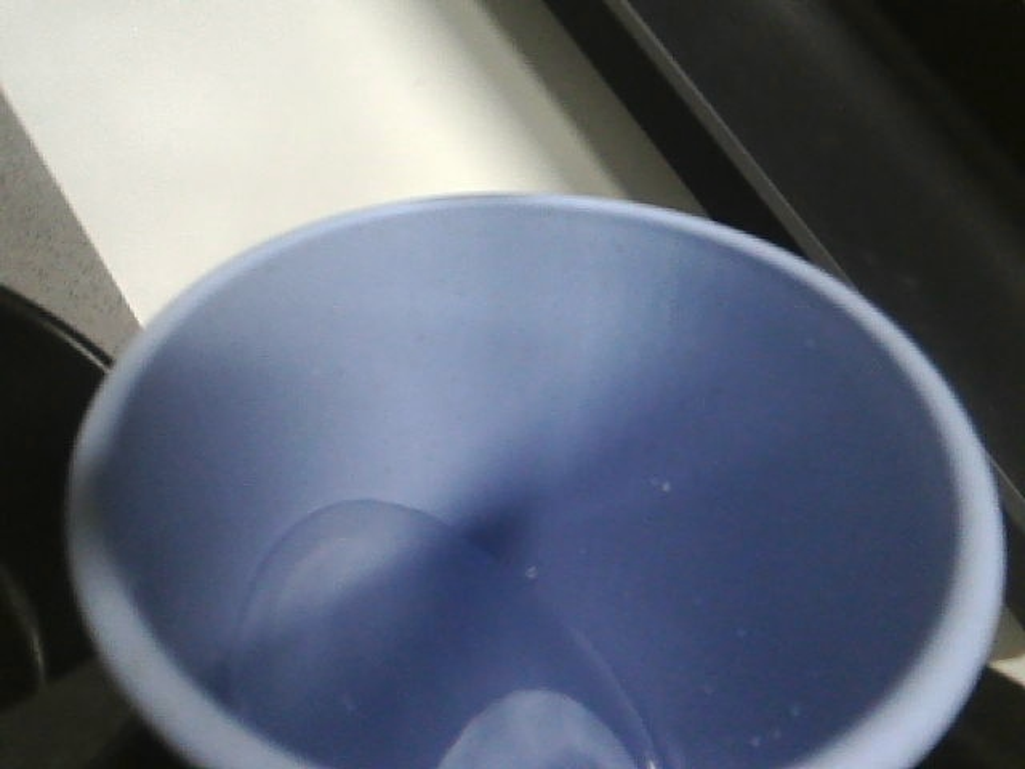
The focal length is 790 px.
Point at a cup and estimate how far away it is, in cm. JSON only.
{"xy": [500, 481], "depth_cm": 13.5}
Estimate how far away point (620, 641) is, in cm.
13.5
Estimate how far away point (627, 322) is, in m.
0.116
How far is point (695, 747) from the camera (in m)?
0.117
